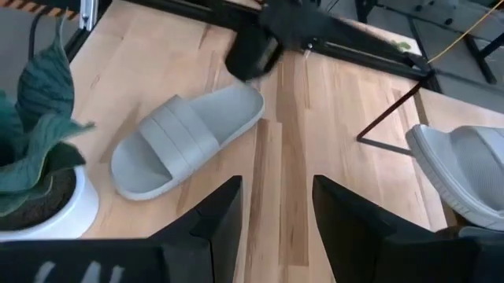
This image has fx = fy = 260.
Which of the loose grey-beige slide or the potted plant is nearest the gripper's fingertips? Between the loose grey-beige slide and the potted plant, the closer to the fingers is the potted plant.
